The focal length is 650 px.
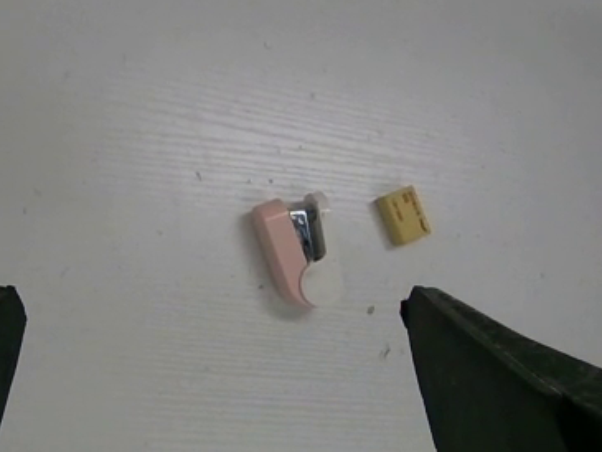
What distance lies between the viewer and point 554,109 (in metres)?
0.466

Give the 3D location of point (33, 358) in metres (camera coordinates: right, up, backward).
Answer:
(-0.138, -0.069, -0.322)

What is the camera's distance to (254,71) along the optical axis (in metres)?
0.389

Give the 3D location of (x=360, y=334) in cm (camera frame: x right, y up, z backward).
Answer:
(3.4, -6.4, -39.0)

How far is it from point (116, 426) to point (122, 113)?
17.1 centimetres

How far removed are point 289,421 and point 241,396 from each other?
32 mm

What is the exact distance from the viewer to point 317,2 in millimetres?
411

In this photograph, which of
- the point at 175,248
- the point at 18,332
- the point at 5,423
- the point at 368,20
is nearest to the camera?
the point at 18,332

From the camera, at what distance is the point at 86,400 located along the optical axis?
32.8 centimetres

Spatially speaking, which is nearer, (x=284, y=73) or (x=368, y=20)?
(x=284, y=73)

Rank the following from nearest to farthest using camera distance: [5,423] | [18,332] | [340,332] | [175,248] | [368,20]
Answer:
[18,332]
[5,423]
[175,248]
[340,332]
[368,20]

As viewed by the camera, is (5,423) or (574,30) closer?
(5,423)

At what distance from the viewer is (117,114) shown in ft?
1.165

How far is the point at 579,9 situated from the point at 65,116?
374 mm

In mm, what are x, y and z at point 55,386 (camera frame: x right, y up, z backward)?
(-128, -84, -324)

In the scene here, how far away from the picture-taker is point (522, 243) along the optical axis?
44.1cm

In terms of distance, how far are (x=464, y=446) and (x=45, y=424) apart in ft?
0.869

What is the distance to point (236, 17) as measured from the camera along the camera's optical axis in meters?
0.389

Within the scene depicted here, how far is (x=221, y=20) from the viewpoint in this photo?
1.265 ft

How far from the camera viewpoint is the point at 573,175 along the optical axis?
464 mm

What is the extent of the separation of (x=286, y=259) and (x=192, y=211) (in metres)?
0.060

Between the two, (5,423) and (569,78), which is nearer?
(5,423)

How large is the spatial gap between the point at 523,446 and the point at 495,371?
1.3 centimetres
